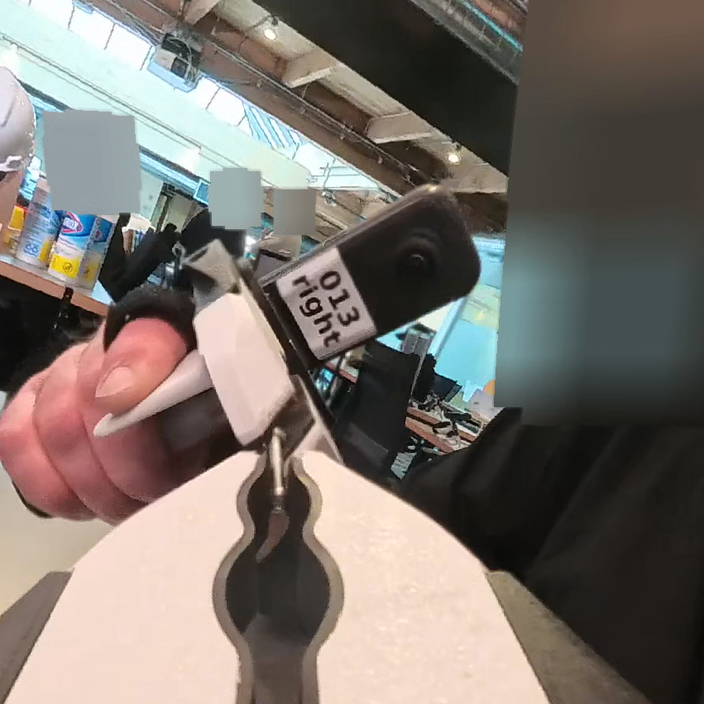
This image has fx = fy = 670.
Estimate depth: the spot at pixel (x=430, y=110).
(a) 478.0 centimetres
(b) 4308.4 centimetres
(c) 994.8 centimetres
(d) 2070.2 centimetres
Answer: a
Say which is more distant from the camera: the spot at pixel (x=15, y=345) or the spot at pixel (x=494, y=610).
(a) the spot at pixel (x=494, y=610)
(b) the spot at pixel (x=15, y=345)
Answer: b
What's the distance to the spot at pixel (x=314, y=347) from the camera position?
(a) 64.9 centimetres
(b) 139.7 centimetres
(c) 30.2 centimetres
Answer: c
